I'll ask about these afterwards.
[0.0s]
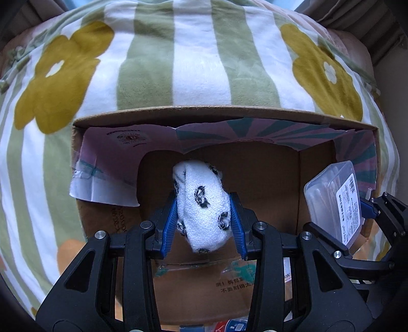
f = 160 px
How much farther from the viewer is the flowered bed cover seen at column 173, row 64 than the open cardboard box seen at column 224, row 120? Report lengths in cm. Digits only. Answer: 9.1
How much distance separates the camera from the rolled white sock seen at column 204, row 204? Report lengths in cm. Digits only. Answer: 9.8
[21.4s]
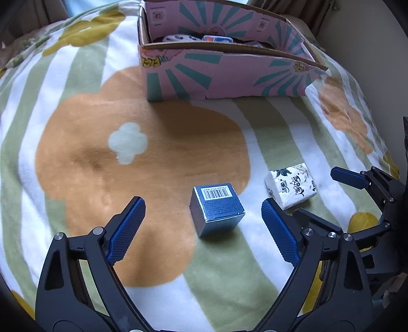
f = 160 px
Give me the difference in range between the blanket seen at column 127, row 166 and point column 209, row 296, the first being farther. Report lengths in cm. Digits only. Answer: 4.7
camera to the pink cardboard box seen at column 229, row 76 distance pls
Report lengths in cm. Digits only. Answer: 18.3
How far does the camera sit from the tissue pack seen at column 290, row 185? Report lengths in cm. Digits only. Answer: 16.5
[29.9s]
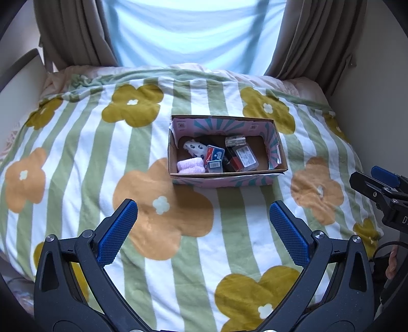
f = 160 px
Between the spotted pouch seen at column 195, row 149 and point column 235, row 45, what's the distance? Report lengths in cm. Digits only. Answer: 77.3
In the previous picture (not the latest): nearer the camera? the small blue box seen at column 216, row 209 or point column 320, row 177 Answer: small blue box seen at column 216, row 209
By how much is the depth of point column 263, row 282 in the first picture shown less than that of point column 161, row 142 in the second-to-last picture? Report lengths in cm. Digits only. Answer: 13.9
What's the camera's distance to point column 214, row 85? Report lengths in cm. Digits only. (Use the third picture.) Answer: 67.8
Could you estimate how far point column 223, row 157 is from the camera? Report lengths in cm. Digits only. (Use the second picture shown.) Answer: 18.9
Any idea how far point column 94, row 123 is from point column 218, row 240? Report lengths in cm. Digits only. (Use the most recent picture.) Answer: 63.1
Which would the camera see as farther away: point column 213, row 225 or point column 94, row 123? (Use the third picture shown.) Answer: point column 94, row 123
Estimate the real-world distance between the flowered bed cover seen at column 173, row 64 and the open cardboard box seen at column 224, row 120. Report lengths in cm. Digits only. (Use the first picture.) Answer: 15.2
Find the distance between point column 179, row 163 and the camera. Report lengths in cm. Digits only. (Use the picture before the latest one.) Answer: 17.5
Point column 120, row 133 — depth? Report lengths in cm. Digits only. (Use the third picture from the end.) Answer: 9.8
